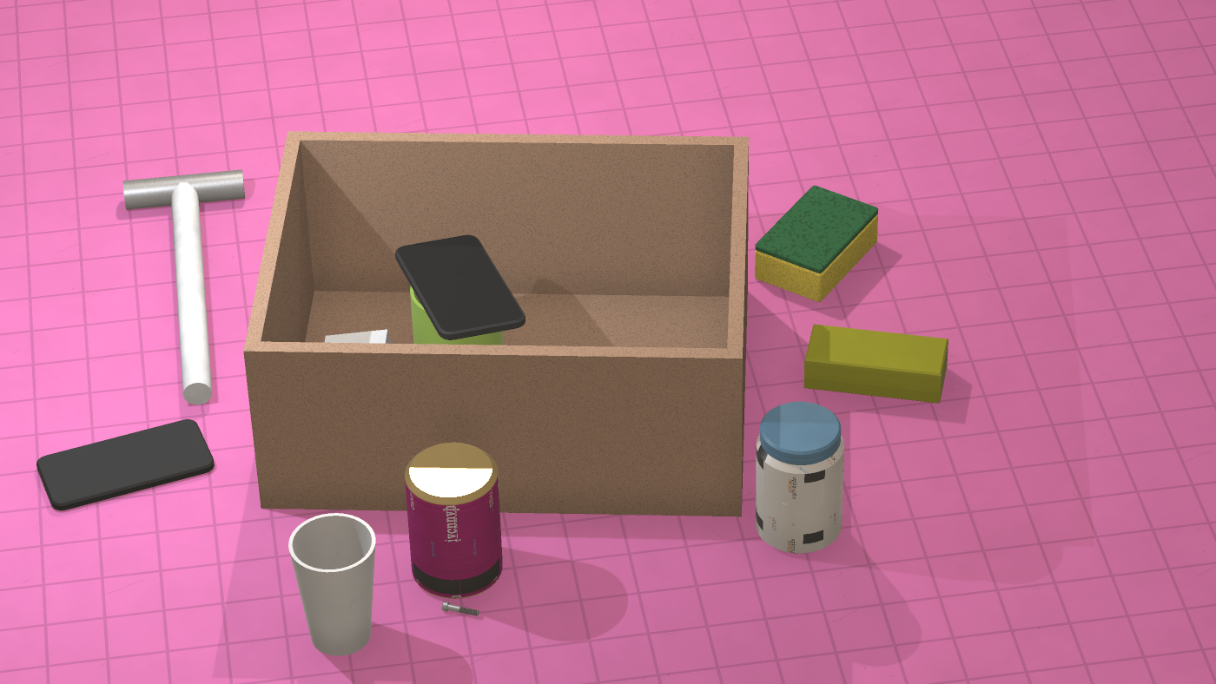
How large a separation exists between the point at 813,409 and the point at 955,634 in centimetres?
21.5

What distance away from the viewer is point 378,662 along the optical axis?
2.771 m

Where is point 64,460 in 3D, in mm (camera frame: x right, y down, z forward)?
(-459, 100, 2954)

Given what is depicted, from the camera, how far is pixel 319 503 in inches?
114.50

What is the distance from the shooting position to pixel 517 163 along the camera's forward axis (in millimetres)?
3034

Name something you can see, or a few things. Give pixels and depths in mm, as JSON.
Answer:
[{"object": "can", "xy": [453, 520], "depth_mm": 2766}, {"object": "hammer", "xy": [188, 259], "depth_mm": 3136}]

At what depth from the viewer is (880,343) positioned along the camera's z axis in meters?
3.013

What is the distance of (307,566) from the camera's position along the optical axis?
2712 millimetres

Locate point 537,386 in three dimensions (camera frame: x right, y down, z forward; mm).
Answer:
(-57, 36, 2816)

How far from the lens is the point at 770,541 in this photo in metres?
2.855

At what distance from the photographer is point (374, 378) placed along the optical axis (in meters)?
2.819

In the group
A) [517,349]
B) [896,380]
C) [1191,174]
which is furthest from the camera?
[1191,174]

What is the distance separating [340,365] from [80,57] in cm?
75.1

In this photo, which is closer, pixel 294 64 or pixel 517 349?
pixel 517 349

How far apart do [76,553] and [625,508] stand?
45.3 cm

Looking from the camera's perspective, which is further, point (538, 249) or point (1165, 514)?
point (538, 249)

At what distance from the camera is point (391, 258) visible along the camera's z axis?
10.192 ft

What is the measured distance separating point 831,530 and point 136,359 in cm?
64.9
